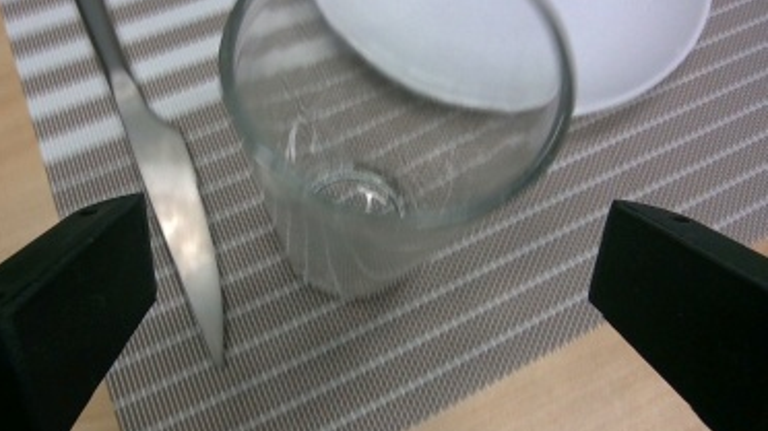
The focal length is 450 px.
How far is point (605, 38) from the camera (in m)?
0.21
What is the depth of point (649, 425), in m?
0.16
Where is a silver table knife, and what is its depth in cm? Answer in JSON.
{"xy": [157, 147], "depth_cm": 18.8}
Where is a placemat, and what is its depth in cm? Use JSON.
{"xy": [341, 372], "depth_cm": 16.5}
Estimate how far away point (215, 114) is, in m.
0.20
